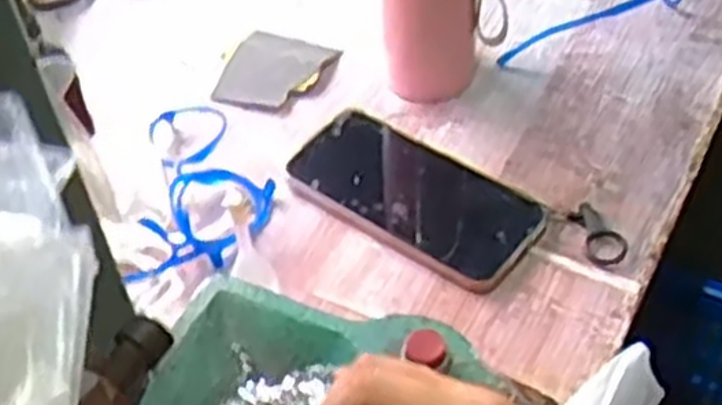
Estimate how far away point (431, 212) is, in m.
0.61
